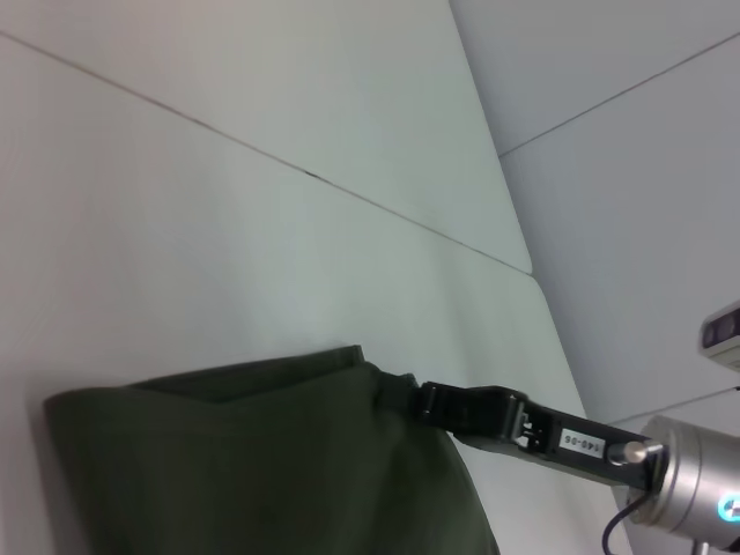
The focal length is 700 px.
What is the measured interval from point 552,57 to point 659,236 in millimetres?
286

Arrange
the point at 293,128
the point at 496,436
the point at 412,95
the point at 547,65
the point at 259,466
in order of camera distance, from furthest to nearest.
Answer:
1. the point at 547,65
2. the point at 412,95
3. the point at 293,128
4. the point at 496,436
5. the point at 259,466

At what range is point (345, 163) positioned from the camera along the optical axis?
0.57 meters

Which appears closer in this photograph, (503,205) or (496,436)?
(496,436)

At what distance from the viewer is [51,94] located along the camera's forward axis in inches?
13.33

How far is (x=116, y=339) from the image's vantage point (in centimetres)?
31.3

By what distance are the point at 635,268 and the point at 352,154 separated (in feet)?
1.45

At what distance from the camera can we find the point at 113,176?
35.1 cm

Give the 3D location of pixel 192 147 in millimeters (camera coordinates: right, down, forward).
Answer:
(-99, -79, 412)

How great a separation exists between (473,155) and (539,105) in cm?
14.8

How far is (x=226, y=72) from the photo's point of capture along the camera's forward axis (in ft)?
1.56

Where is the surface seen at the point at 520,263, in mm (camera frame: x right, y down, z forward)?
(195, -23, 867)

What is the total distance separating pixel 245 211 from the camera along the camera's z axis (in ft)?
1.42

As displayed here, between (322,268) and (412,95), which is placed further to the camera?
(412,95)

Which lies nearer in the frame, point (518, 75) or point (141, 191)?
point (141, 191)

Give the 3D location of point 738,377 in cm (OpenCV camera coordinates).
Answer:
(41.3, 10.5, 78.2)

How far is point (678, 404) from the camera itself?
814 millimetres

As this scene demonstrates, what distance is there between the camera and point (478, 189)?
0.84 meters

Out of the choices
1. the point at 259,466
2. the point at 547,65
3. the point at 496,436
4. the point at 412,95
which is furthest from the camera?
the point at 547,65

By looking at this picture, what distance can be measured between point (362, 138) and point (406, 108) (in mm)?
142

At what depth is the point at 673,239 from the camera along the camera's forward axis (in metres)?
0.84

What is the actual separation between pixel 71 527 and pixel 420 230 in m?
0.44

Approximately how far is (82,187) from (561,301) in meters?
0.69
